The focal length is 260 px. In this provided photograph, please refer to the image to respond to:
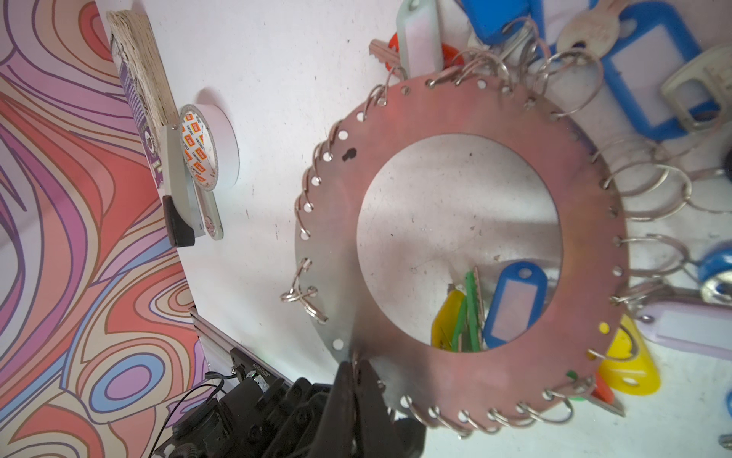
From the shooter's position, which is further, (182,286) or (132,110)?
(182,286)

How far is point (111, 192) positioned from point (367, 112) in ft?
1.99

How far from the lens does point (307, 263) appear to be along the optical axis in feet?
0.36

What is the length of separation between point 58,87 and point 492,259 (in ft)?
2.27

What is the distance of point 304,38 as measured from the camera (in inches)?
7.37

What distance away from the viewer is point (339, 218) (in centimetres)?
11.0

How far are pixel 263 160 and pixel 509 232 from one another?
0.733 feet

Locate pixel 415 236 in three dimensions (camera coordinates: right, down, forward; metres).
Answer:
(0.044, 0.005, 0.177)

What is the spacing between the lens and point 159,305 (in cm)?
56.4

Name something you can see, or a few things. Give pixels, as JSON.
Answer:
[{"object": "keyring", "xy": [586, 221]}]

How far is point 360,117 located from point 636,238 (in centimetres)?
12.7

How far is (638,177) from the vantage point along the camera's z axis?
0.10 metres

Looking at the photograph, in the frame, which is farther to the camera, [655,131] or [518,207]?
[518,207]

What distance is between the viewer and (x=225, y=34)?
0.24 m

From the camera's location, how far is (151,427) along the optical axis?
0.56 meters

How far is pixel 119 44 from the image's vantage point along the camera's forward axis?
0.32 metres

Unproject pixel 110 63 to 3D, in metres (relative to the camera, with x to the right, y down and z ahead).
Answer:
(-0.452, -0.291, 0.482)

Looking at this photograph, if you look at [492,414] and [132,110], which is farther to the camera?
[132,110]
